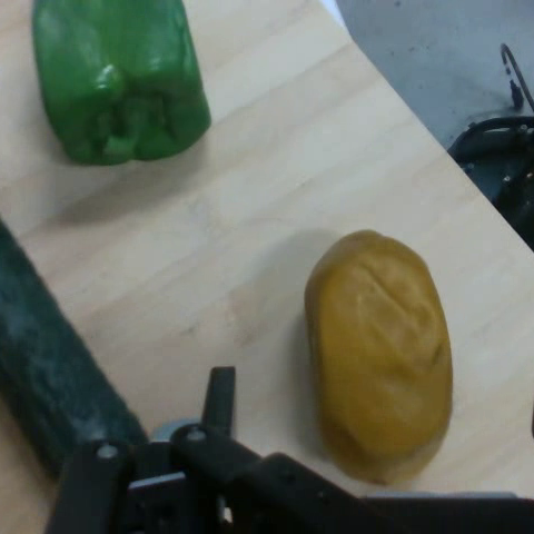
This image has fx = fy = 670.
(1) Suppose I rotate this shot 90° counterclockwise to make it portrait. Will the pepper at (125, 99) sit higher or lower in the frame than the potato?
Solution: Lower.
(2) Which of the pepper at (125, 99) or the potato has the larger y coordinate if y increases upward in the image?
Solution: The pepper.
(3) A horizontal line sweeps down the photo from the top edge. Which of the potato or the pepper at (125, 99) does it touch first?
Solution: The pepper.
(4) If the pepper at (125, 99) were pulled directly toward the potato, would it move to the left or right in the image?
Solution: Right.
